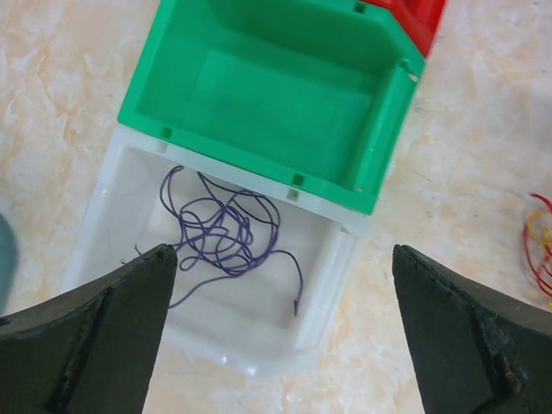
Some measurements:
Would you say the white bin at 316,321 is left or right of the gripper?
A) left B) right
B
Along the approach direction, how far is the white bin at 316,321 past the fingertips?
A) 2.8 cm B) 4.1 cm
A
